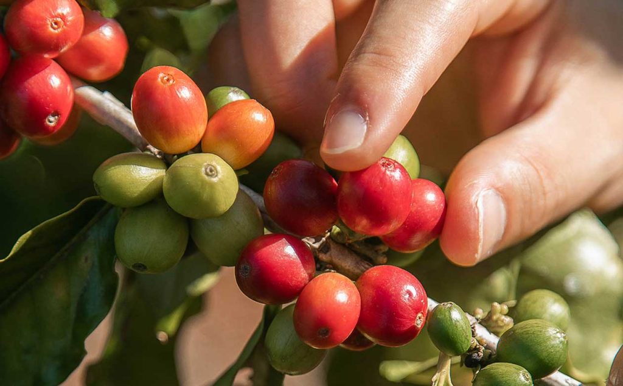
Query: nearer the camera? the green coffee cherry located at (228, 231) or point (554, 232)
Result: the green coffee cherry located at (228, 231)
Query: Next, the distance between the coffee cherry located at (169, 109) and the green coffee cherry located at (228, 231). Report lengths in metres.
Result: 0.024 metres
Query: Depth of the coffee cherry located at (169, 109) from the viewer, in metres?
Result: 0.161 metres
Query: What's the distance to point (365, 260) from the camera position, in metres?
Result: 0.175 metres
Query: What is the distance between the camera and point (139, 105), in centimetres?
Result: 16.4 centimetres
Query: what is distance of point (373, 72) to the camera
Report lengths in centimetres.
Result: 17.7 centimetres
